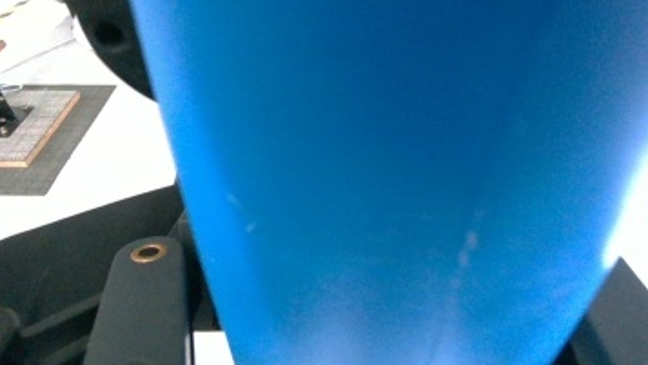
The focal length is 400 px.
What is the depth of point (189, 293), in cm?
7.3
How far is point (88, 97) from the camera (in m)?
1.525
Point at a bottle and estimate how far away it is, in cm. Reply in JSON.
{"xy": [394, 142], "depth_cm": 4.1}
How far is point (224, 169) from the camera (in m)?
0.046
